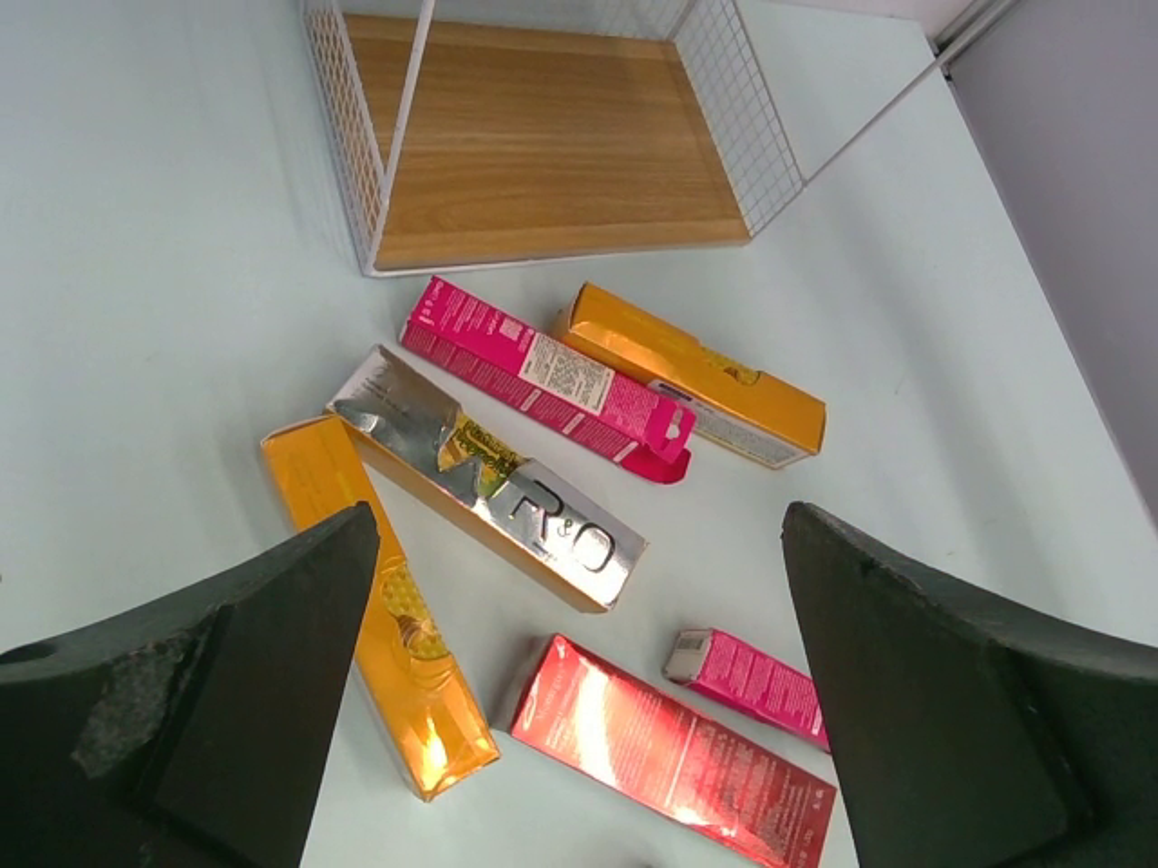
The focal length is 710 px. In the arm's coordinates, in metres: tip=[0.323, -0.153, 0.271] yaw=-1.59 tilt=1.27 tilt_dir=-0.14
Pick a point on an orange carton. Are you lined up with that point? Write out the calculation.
Orange carton: at (749, 411)
Going straight down, the gripper lands at: (415, 626)
Offset right in the picture ≈ 0.199 m
Offset up in the picture ≈ 0.141 m
Picture right, in the arm's axes = (cos(yaw), sin(yaw)) = (cos(-1.59), sin(-1.59)) = (-0.019, -1.000)
Picture up, in the arm's axes = (-sin(yaw), cos(yaw)) = (1.000, -0.019)
Move = offset right × picture right + offset up × picture up = 0.199 × (-0.019, -1.000) + 0.141 × (1.000, -0.019) = (0.137, -0.202) m
Goal = tip + move = (0.323, -0.153) + (0.137, -0.202) = (0.460, -0.355) m
Length of the move = √(0.137² + (-0.202)²) = 0.244 m
Lined up (within 0.02 m)? 0.244 ≥ 0.02, so no
